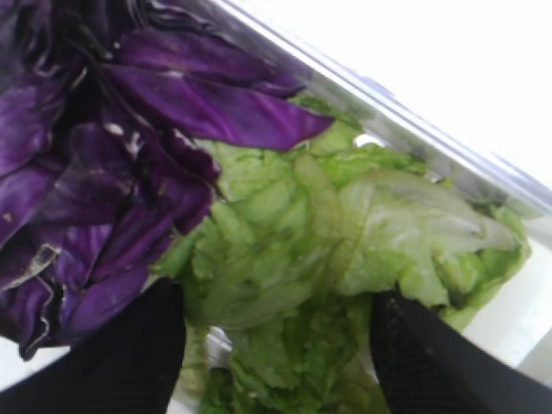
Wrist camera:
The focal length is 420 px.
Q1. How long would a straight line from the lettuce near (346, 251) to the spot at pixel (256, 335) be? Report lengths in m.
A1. 0.038 m

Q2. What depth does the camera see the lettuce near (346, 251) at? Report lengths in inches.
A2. 4.4 in

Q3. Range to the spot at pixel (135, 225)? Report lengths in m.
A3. 0.136 m

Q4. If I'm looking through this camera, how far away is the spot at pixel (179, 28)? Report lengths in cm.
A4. 11.5 cm

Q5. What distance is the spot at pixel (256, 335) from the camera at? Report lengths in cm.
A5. 12.4 cm

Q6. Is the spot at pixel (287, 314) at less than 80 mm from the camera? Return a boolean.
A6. false

